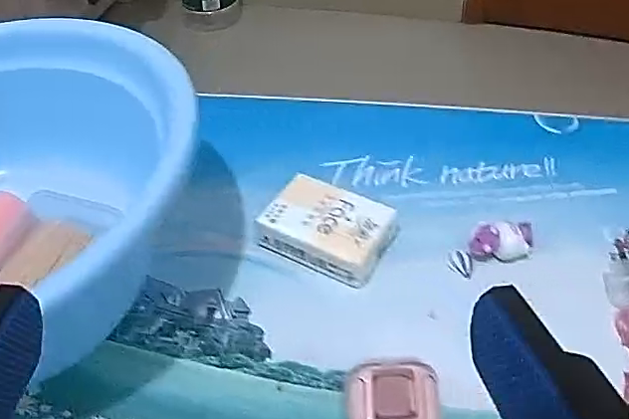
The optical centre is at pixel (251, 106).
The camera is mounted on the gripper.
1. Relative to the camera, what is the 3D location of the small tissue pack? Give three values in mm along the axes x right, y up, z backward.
(37, -56, -314)
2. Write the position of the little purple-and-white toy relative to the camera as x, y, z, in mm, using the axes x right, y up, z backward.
(131, -65, -307)
